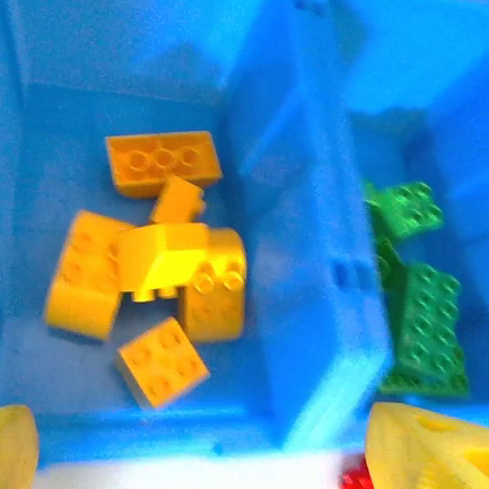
[request] How wide must the gripper open to fit around the yellow lego near 162,367?
[reply] 3.8 centimeters
[request] Jaw opening for the yellow brick near 84,297?
[reply] 2.9 centimeters
[request] What's the as-the-crow-flies distance from the yellow brick near 84,297 to the yellow lego near 162,367?
[reply] 5.0 centimeters
[request] What's the real length of the yellow brick near 84,297, longest dimension?
[reply] 5.9 centimeters
